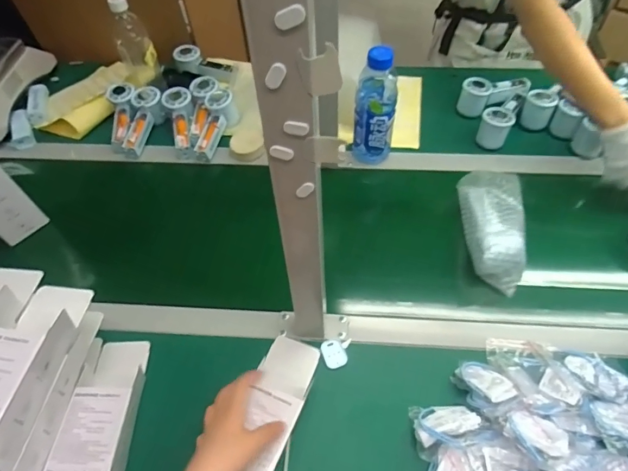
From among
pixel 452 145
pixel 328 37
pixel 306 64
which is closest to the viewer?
pixel 306 64

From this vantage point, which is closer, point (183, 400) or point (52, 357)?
point (52, 357)

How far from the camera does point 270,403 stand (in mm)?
489

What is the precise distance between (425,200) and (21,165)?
907 mm

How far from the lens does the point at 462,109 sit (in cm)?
86.8

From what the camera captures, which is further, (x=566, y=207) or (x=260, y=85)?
(x=566, y=207)

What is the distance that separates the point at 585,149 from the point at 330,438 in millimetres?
688

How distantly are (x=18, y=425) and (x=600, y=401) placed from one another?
645mm

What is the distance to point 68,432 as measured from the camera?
486 millimetres

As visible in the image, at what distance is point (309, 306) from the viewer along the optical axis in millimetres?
548

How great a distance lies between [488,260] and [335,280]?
475mm

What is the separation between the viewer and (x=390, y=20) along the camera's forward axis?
1489mm

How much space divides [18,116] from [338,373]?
85.3 cm

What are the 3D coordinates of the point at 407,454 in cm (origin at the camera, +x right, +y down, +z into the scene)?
(11.4, 26.7, 51.5)

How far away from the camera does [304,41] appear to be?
0.253 metres

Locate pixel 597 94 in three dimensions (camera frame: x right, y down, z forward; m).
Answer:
(0.447, -0.222, 0.664)

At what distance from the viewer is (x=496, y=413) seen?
1.622 feet

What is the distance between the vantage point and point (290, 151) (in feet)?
1.061

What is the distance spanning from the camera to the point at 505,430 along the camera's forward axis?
48.0 centimetres

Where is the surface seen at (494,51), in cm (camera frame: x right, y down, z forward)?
(40.4, -41.1, 94.8)

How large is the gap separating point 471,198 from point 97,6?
0.928 m

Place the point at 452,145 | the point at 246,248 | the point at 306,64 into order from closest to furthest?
1. the point at 306,64
2. the point at 452,145
3. the point at 246,248

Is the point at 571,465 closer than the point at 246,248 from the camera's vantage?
Yes
